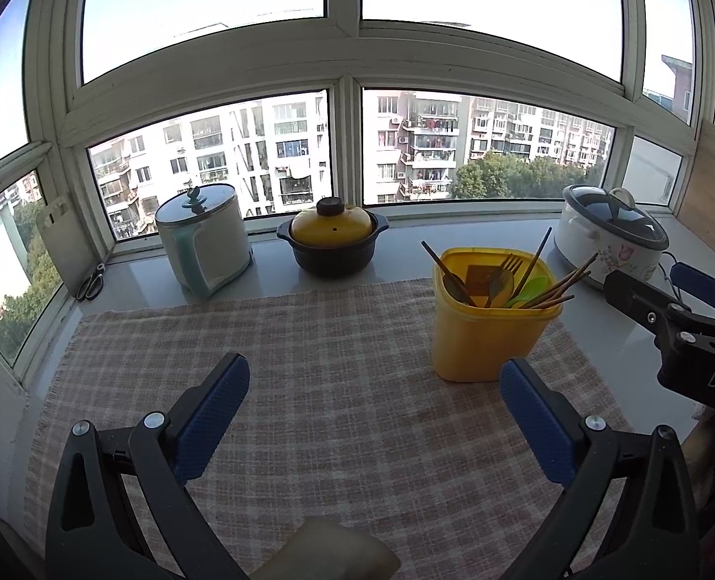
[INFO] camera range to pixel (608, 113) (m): 0.52
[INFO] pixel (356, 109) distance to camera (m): 0.53
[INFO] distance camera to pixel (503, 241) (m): 0.63
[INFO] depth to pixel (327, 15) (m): 0.38
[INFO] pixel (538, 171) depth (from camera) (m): 0.70
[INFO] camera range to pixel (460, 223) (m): 0.69
